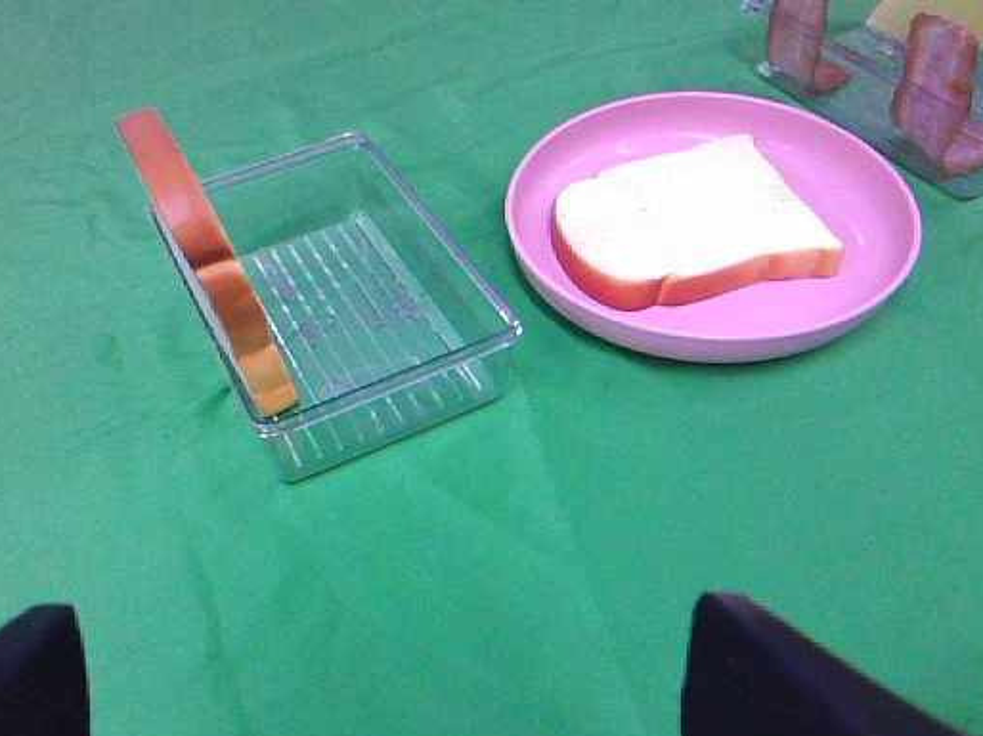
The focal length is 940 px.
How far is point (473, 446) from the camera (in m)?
0.45
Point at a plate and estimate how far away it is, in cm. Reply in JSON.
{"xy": [765, 320], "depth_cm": 48.5}
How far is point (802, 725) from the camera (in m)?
0.09
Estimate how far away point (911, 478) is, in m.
0.42
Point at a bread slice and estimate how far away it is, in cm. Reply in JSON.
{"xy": [702, 220], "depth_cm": 50.7}
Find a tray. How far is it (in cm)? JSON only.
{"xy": [393, 333], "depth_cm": 50.5}
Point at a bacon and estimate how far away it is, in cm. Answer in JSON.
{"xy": [932, 104], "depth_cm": 52.7}
